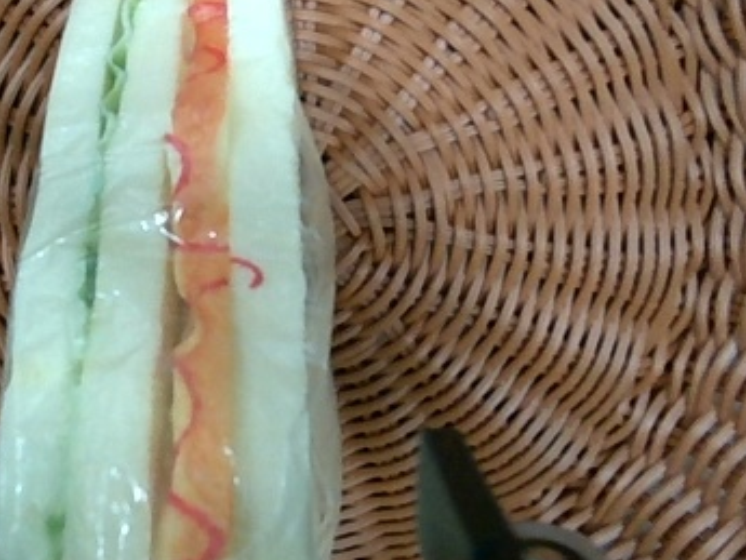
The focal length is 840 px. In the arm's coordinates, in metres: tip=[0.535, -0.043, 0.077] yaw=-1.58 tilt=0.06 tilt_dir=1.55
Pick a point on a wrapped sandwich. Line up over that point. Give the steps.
Wrapped sandwich: at (167, 323)
Where the gripper would land: (194, 448)
Error right in the image ≈ -0.001 m
Error up in the image ≈ 0.032 m
Image right, in the arm's axes = (cos(yaw), sin(yaw)) = (cos(-1.58), sin(-1.58)) = (-0.009, -1.000)
Image up, in the arm's axes = (-sin(yaw), cos(yaw)) = (1.000, -0.009)
Move = error right * image right + error up * image up = -0.001 * (-0.009, -1.000) + 0.032 * (1.000, -0.009) = (0.032, 0.001) m
Target = tip + move = (0.535, -0.043) + (0.032, 0.001) = (0.567, -0.042) m
Distance to move = sqrt(0.032^2 + 0.001^2) = 0.032 m
Lined up before moving (within 0.02 m)? 0.032 >= 0.02, so no
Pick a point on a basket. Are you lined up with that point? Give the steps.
Basket: at (597, 83)
Where the gripper would land: (194, 448)
Error right in the image ≈ 0.092 m
Error up in the image ≈ 0.067 m
Image right, in the arm's axes = (cos(yaw), sin(yaw)) = (cos(-1.58), sin(-1.58)) = (-0.009, -1.000)
Image up, in the arm's axes = (-sin(yaw), cos(yaw)) = (1.000, -0.009)
Move = error right * image right + error up * image up = 0.092 * (-0.009, -1.000) + 0.067 * (1.000, -0.009) = (0.066, -0.093) m
Target = tip + move = (0.535, -0.043) + (0.066, -0.093) = (0.601, -0.136) m
Distance to move = sqrt(0.066^2 + (-0.093)^2) = 0.114 m
Lined up (within 0.02 m)? 0.114 >= 0.02, so no
